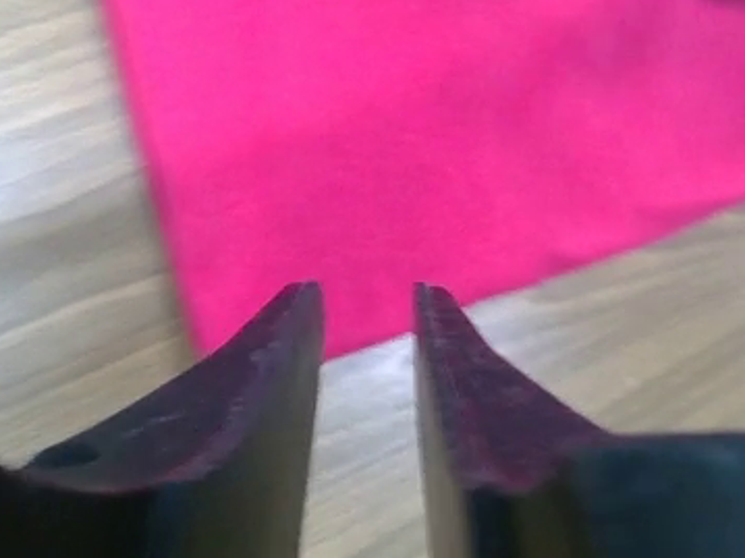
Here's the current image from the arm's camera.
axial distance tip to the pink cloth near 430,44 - 0.10 m
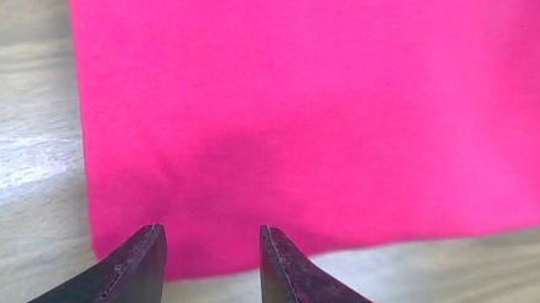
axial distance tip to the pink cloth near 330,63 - 0.09 m
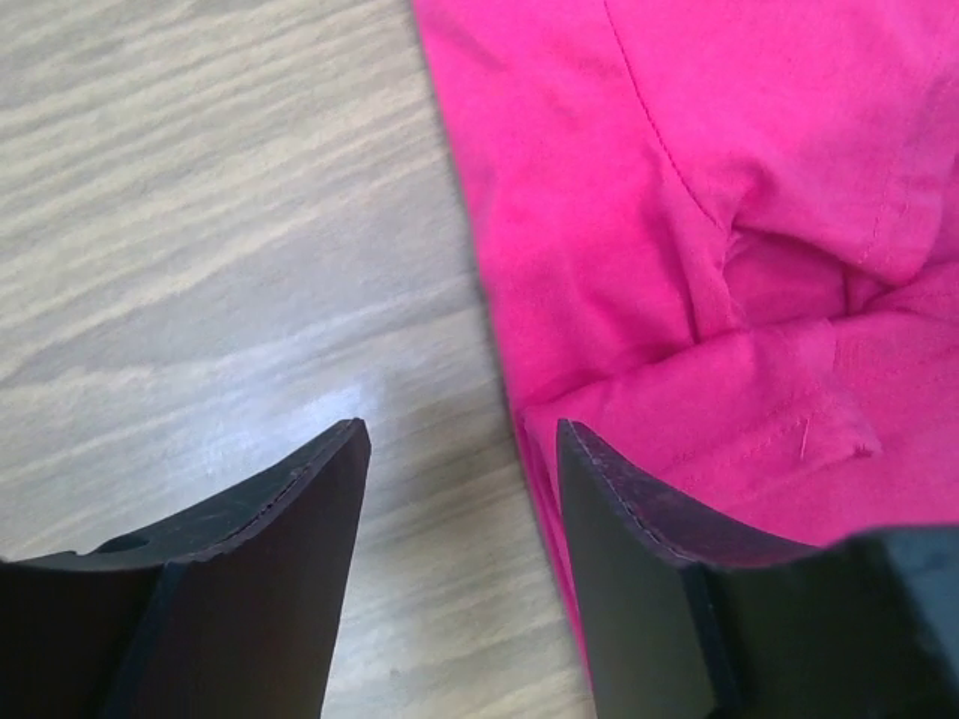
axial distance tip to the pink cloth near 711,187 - 0.08 m
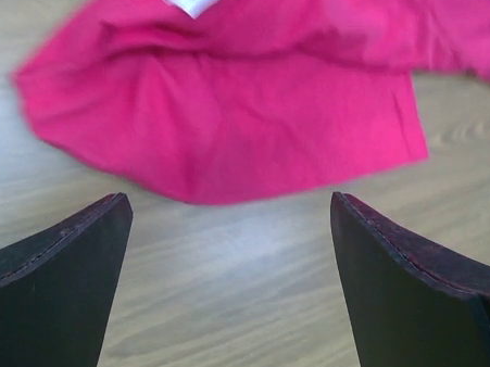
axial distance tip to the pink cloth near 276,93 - 0.13 m
